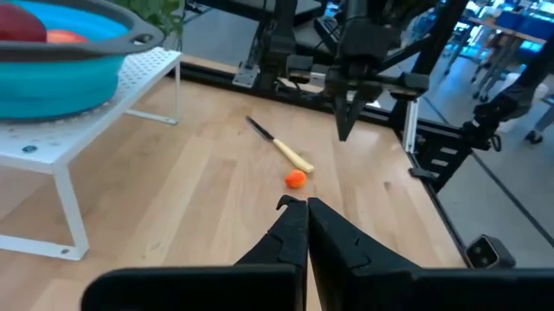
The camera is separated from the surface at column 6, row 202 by 13.1 inches.
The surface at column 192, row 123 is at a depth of 22.2 inches.
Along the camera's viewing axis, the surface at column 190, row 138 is 20.5 inches out.
